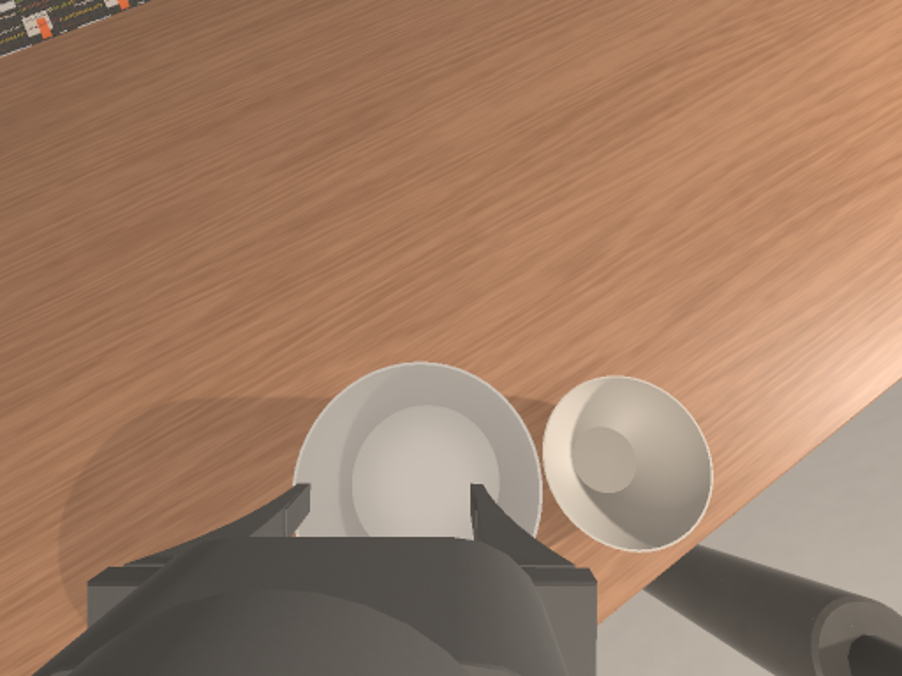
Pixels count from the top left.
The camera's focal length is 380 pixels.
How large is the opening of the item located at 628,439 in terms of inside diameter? 13 centimetres
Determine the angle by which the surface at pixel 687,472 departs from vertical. 32 deg
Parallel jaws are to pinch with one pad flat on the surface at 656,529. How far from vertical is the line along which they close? 59 deg
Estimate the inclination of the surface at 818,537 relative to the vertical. 0 deg
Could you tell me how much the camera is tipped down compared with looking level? 71 deg
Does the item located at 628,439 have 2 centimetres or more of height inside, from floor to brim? Yes
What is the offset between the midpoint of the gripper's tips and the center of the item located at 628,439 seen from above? 16 centimetres
